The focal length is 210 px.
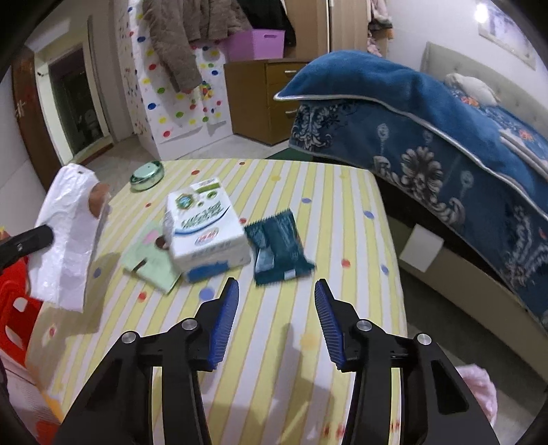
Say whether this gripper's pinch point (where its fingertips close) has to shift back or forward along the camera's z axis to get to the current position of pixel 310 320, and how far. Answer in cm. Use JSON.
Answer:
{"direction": "forward", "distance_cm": 3.0}

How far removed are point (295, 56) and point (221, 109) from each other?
0.666 metres

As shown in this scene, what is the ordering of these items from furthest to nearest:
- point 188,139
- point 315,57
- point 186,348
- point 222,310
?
point 188,139 → point 315,57 → point 222,310 → point 186,348

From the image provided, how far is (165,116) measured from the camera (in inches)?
42.22

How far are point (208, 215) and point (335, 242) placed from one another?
0.132 meters

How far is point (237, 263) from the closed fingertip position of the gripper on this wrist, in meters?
0.073

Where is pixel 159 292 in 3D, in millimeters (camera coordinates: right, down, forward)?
(-115, 58, 178)

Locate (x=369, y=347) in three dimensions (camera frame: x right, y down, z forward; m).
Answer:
(0.033, 0.040, 0.061)

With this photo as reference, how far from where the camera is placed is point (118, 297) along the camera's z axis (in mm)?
170

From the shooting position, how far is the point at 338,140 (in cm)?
42.4

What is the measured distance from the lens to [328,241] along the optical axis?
216mm

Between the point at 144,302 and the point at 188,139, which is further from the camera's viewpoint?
the point at 188,139

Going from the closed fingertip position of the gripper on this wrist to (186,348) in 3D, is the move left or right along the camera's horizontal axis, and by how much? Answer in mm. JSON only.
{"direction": "left", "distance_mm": 33}

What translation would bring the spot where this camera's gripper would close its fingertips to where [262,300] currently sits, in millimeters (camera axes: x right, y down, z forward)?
(-13, 21, 44)

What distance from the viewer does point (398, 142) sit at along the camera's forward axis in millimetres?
320

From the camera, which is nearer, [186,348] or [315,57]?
[186,348]

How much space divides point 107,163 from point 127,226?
2.162 meters

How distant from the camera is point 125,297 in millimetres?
171

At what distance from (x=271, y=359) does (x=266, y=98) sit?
1313 millimetres

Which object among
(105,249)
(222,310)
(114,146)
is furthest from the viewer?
(114,146)

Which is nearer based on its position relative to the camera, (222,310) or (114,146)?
(222,310)

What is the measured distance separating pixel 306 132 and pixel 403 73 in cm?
28.0

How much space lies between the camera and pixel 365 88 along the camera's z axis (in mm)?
284

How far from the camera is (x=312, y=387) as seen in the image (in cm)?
12.1

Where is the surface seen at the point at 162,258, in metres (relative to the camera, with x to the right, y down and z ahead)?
(-0.115, 0.026, 0.190)

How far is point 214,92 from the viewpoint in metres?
1.212

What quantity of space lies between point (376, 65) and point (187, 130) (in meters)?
1.331
